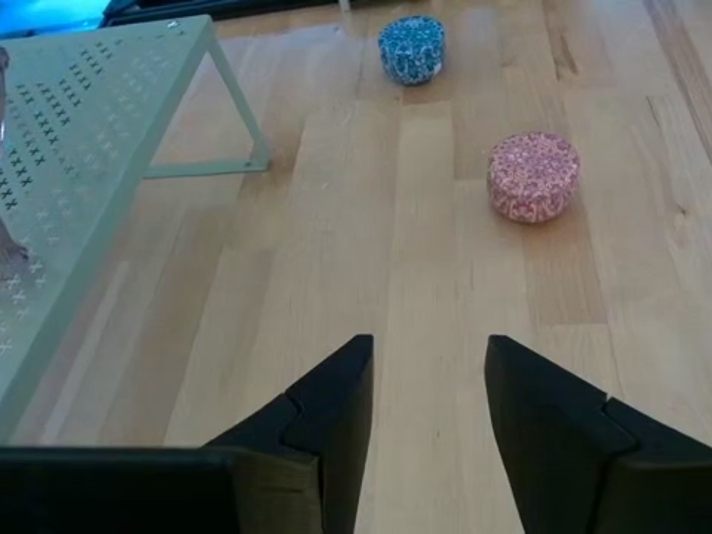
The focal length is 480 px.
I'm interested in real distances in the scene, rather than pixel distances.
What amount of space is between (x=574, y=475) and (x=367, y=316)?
0.272 m

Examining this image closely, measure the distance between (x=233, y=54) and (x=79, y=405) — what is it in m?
0.415

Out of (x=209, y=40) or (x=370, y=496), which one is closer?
(x=370, y=496)

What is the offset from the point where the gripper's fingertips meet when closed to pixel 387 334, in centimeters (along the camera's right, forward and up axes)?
(0.5, 21.6, -2.6)

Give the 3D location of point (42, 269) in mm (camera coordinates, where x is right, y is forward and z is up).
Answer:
(-146, 231, -1)

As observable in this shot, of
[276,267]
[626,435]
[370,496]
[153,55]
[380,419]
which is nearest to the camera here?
[626,435]

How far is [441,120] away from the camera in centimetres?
43.1

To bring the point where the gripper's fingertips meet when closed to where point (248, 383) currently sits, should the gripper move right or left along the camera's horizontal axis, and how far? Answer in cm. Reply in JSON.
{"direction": "left", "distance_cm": 8.9}

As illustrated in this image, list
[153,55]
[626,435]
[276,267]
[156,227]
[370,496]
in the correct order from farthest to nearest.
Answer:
1. [156,227]
2. [276,267]
3. [153,55]
4. [370,496]
5. [626,435]

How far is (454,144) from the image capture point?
41.1 centimetres

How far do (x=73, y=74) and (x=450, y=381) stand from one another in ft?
1.045

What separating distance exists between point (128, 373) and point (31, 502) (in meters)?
0.349

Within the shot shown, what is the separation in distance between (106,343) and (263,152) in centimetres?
20.7

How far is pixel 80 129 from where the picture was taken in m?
0.290

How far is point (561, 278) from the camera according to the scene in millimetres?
319

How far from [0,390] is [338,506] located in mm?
189

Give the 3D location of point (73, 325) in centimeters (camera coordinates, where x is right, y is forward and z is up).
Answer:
(-22.2, 38.9, -4.6)

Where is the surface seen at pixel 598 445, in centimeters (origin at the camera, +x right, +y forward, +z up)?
(3.1, 5.8, -2.3)

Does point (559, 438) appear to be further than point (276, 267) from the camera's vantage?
No

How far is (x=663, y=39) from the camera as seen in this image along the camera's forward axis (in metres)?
0.431

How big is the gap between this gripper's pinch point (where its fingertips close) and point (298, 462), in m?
0.060

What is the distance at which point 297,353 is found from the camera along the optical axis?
33.2cm

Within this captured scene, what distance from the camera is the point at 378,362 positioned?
12.38 inches

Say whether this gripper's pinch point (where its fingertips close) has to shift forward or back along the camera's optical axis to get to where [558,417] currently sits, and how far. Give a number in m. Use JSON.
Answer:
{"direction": "back", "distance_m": 0.041}

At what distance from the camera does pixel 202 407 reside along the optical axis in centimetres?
32.5

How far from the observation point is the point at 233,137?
48.1cm

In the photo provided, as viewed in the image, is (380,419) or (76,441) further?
(76,441)
